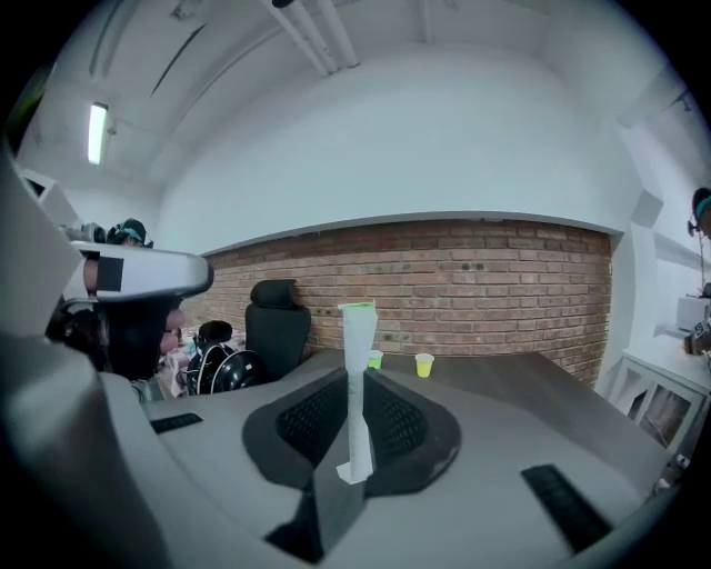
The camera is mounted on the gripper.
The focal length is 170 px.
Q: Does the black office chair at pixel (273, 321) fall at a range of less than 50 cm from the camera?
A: No
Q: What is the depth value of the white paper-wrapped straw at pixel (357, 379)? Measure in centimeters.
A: 10.5 cm
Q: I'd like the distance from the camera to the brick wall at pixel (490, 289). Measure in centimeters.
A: 64.9 cm
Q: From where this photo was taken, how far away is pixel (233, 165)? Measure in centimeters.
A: 99.5 cm
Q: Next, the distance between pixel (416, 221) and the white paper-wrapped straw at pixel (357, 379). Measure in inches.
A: 31.2 in
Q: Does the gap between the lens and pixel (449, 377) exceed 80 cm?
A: No
